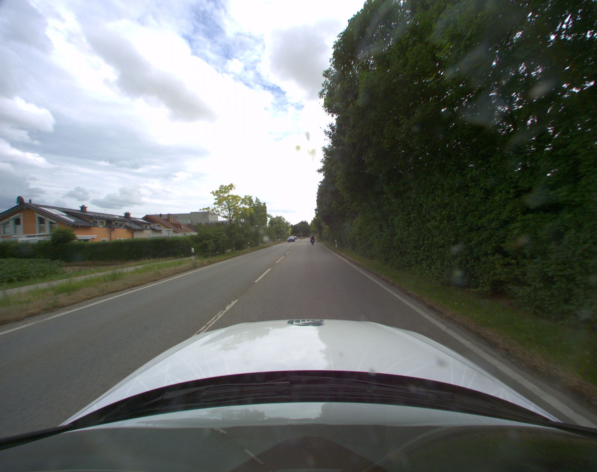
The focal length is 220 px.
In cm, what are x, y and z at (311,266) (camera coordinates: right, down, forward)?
(44, 151, 1066)

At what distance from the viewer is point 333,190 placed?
20.7 metres

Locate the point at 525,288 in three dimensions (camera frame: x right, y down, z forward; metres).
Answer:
(4.04, 0.96, 4.05)

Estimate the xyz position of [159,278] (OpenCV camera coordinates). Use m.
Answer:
(-5.66, 1.71, 8.82)

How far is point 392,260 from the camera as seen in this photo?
9.69 meters

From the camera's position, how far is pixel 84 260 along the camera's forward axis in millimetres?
20891

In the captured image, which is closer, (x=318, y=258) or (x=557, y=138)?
(x=557, y=138)

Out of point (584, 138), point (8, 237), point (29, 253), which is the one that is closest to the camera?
point (584, 138)

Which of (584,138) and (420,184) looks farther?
(420,184)

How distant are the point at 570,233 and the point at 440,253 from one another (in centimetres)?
356

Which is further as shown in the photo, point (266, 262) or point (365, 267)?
point (266, 262)

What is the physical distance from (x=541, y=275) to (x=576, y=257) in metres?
0.75

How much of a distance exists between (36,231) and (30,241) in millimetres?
7207

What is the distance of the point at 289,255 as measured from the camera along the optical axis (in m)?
16.6

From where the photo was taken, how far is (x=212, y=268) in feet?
37.9

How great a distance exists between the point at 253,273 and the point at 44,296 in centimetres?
593

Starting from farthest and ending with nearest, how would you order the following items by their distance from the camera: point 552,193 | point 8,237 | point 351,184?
point 8,237, point 351,184, point 552,193

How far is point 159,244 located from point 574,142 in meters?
24.9

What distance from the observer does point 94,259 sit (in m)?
20.9

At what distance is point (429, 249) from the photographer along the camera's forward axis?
22.5ft

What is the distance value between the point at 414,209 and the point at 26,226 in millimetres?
39470

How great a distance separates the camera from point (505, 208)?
4143 mm

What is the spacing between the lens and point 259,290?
616cm
